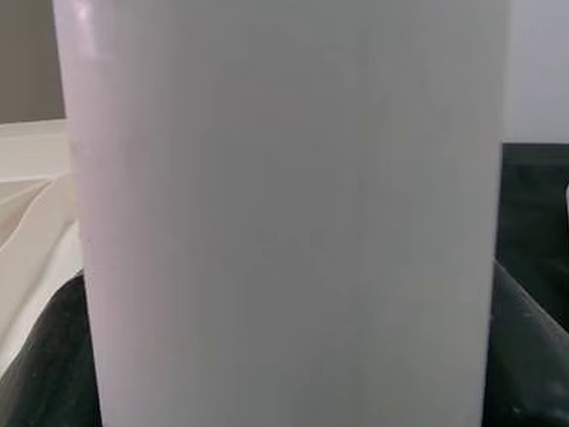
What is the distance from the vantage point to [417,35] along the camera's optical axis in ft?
0.179

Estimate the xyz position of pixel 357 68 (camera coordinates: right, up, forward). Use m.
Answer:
(0.006, 0.013, 0.053)

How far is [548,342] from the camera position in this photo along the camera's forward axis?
0.067m

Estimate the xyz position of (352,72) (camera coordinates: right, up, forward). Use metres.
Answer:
(0.006, 0.012, 0.053)

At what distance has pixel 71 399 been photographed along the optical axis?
2.24 inches

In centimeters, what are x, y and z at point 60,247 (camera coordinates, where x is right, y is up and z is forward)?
(-12.7, -1.9, 33.5)

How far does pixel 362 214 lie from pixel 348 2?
0.019 m

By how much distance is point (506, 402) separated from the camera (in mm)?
62

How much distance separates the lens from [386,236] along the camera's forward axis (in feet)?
0.194

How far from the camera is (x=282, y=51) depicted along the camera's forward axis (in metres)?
0.051

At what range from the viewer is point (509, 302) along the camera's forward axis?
71 millimetres

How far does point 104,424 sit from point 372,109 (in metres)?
0.039

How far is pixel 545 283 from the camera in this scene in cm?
35.1

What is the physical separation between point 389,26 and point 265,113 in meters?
0.013

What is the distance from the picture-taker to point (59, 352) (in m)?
0.062
